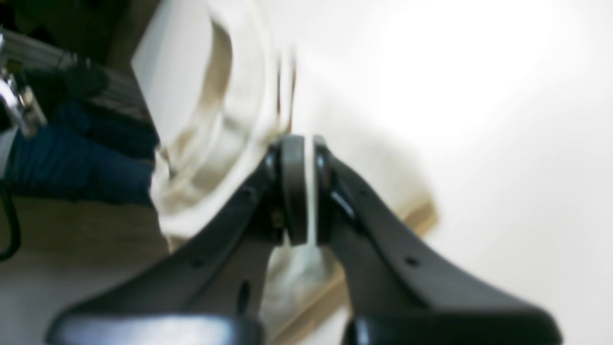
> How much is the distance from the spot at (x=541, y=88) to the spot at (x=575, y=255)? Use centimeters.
around 7.7 cm
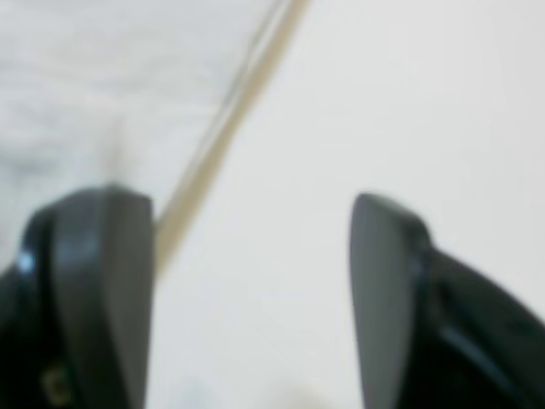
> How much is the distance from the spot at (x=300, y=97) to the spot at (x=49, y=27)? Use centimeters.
around 7.8 cm
